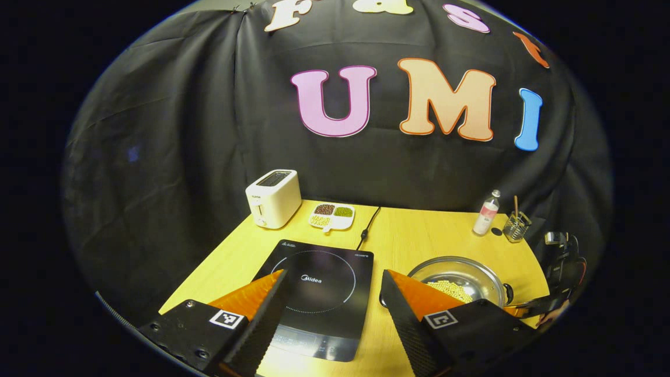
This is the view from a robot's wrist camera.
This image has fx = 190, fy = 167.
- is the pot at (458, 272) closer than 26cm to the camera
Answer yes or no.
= No
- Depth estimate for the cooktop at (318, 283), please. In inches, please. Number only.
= 13.9
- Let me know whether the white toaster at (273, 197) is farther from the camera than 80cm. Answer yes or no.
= No
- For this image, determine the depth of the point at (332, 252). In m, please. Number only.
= 0.446
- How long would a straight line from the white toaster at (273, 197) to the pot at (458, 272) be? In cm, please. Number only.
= 57.6
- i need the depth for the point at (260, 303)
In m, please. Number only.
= 0.086
